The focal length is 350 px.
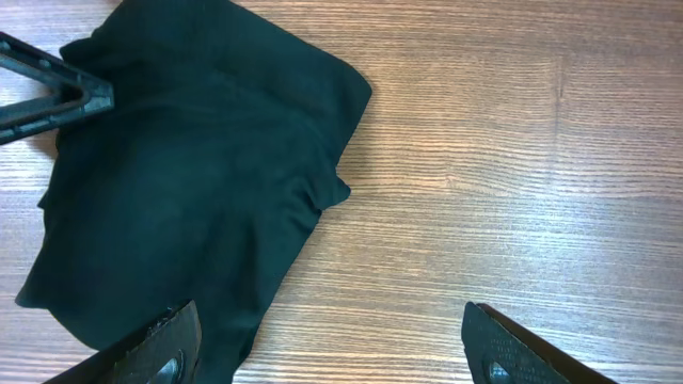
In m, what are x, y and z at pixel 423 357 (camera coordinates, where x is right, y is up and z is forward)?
(0.062, -0.123, 0.253)

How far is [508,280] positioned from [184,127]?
0.860ft

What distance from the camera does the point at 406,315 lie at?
25.3 cm

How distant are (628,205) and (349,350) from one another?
0.751ft

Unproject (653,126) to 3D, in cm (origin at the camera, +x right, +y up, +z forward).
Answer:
(22.8, 4.7, 24.8)

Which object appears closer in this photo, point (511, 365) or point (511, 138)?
point (511, 365)

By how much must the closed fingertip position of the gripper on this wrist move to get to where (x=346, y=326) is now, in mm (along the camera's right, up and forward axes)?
(6, -65, 160)

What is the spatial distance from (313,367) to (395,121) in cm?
19.2

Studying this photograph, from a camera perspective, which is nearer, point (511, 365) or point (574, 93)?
point (511, 365)

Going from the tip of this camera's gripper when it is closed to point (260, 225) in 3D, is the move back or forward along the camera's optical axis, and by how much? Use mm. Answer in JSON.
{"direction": "forward", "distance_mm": 156}

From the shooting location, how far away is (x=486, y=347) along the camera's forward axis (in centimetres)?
8.1

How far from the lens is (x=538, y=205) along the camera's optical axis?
0.251 m

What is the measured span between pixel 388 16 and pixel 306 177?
0.435 ft

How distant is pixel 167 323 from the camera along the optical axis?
0.076 m

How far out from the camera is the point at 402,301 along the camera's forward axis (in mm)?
253

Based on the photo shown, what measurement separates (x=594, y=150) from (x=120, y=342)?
0.981 ft

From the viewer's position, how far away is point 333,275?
0.255 meters

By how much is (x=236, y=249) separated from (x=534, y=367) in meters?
0.220

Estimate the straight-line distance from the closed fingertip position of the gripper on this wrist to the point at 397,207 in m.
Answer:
0.166

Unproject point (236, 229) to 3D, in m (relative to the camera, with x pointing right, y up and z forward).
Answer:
(-0.074, -0.028, 0.253)

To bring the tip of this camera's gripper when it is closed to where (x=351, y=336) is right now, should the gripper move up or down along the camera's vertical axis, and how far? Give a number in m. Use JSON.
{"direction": "down", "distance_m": 0.072}

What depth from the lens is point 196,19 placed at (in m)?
0.251

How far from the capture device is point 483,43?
251 mm

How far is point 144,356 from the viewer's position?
0.221 feet
